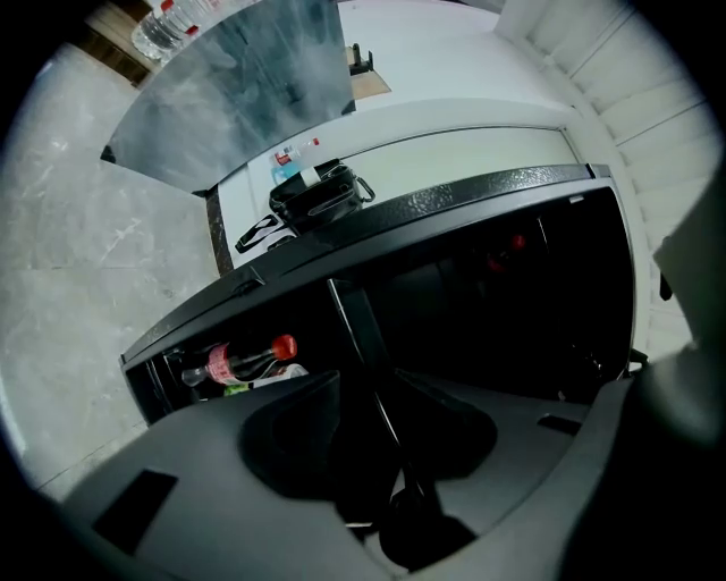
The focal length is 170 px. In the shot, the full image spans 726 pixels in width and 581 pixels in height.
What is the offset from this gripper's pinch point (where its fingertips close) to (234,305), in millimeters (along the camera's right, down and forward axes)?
(-112, -40, 6)

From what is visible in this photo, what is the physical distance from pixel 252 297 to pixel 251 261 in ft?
0.090

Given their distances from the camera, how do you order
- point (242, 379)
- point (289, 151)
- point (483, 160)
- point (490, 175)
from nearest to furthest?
point (490, 175) → point (242, 379) → point (289, 151) → point (483, 160)

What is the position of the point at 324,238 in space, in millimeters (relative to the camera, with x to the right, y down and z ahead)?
(-27, -34, 110)

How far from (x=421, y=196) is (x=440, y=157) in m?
0.946

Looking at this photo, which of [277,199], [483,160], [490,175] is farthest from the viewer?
[483,160]

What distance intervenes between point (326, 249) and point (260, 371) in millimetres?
198

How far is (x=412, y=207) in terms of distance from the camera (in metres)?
0.105

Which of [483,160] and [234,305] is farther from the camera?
[483,160]

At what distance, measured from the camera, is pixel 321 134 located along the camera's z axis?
577 mm

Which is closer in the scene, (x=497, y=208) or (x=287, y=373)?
(x=497, y=208)

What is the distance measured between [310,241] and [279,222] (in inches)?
21.53

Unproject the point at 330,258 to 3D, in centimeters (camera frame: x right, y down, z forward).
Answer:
(-2.3, -2.0, 10.9)

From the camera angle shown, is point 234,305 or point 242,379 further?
point 242,379

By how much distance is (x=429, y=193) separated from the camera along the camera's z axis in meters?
0.104

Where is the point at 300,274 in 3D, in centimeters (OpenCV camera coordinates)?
(-4.4, -1.0, 11.1)

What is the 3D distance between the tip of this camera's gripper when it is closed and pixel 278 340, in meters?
0.137

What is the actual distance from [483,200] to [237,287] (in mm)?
195

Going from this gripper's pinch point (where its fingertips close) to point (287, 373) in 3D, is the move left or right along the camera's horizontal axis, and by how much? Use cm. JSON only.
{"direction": "left", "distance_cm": 14.0}

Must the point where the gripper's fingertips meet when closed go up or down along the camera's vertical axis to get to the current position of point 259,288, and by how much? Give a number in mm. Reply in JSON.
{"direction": "up", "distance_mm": 54}

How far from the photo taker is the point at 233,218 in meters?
0.602

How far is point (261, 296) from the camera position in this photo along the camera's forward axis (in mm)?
114

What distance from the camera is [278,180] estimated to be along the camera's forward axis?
61.0 cm

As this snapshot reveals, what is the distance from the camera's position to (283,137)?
526 millimetres

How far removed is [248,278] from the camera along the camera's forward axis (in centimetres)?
11.3

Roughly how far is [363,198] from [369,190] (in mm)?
98

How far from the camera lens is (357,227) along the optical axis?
0.354 feet
